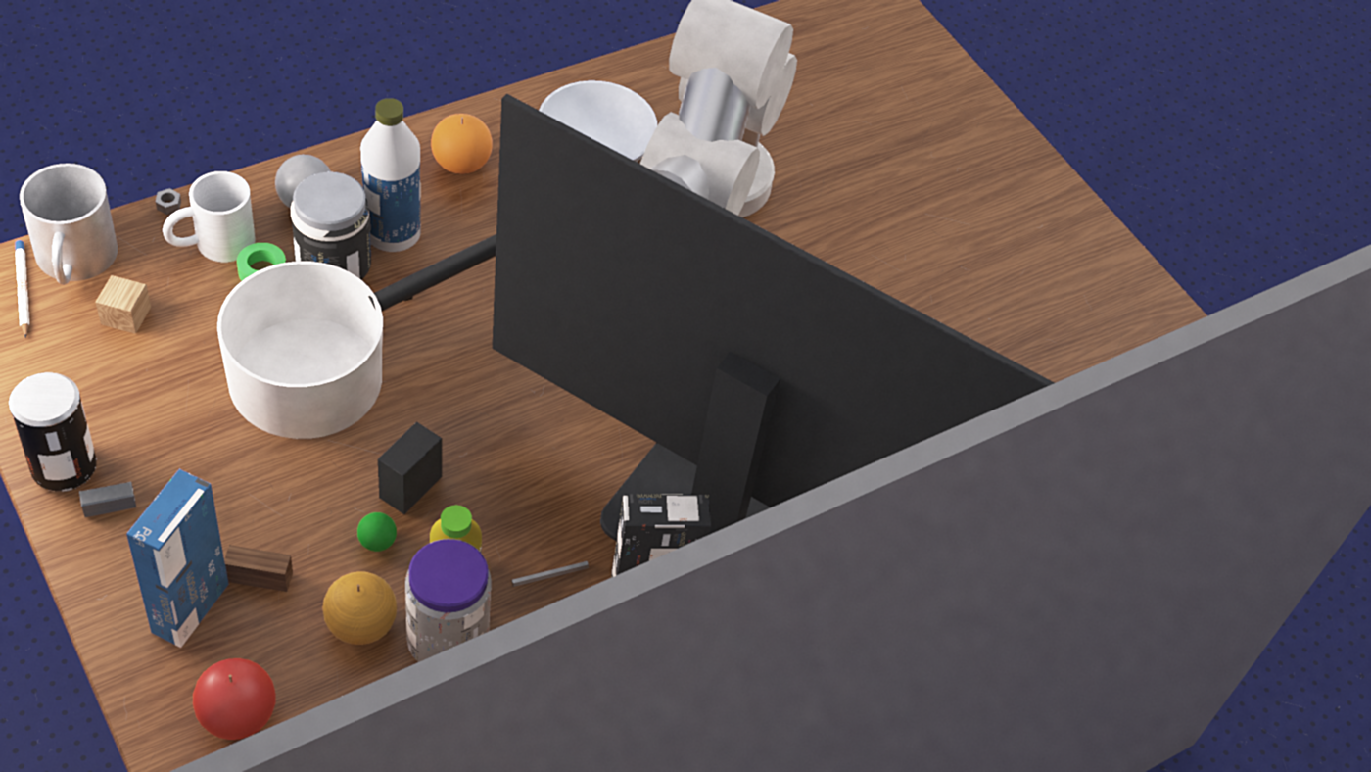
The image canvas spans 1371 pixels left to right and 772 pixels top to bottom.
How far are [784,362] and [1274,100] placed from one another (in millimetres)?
2067

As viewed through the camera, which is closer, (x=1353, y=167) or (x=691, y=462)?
(x=691, y=462)

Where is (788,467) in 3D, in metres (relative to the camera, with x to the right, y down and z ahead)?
(0.102, 0.080, 1.778)

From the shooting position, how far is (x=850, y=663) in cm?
154.8

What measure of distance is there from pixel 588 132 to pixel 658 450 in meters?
0.49

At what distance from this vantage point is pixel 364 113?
3117 millimetres

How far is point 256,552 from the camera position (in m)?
1.80

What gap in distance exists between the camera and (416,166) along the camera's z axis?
201.4cm

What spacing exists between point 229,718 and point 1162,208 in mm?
2075

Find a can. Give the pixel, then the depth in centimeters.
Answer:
(53, 431), 177.0 centimeters

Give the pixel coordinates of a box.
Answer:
[178, 557]

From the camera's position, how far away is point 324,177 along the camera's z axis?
2003mm

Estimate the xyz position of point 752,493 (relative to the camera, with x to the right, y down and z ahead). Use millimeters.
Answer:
(68, 109, 1841)

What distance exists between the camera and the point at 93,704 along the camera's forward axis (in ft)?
7.87

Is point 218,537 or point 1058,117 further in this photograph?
point 1058,117

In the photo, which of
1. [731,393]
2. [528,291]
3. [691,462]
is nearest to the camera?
[731,393]

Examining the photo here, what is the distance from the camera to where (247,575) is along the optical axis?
5.894ft

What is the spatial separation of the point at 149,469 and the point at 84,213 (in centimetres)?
35.7

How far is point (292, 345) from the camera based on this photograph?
1995 mm
